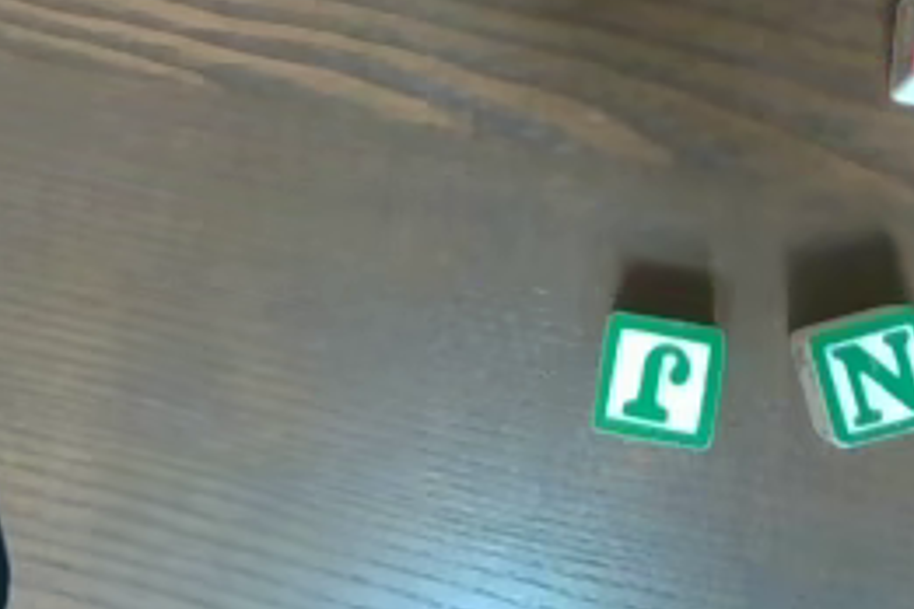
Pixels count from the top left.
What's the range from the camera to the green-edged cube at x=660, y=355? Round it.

29 cm.

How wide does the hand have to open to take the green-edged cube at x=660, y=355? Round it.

3 cm.

